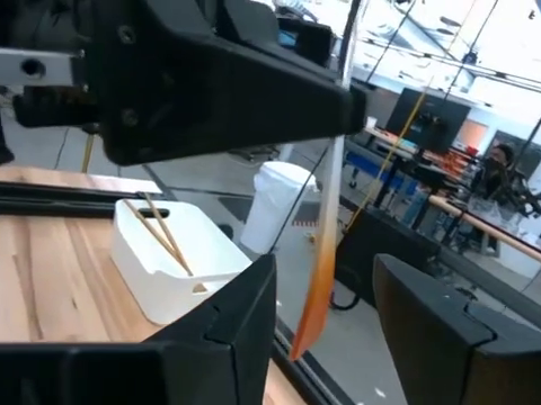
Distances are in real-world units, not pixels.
Operator: dist pixel (264, 306) to pixel (249, 192)?
Robot: Around 3.54 m.
Operator: Which is nearest the camera out of pixel (212, 378) and pixel (163, 165)?
Robot: Pixel (212, 378).
Operator: How far does pixel (163, 165) sit from pixel (389, 358)?
Robot: Around 2.47 m.
Operator: Order pixel (264, 306) and pixel (365, 181) by distance to the camera: which is closest?
Robot: Pixel (264, 306).
Operator: For pixel (249, 192) and pixel (389, 358), which is farther from the camera?
Robot: Pixel (249, 192).
Operator: I'd like the distance from the camera to pixel (211, 177).
Robot: Around 3.60 m.
Operator: Calculate the distance from pixel (211, 177) to pixel (212, 378).
Robot: Around 3.60 m.
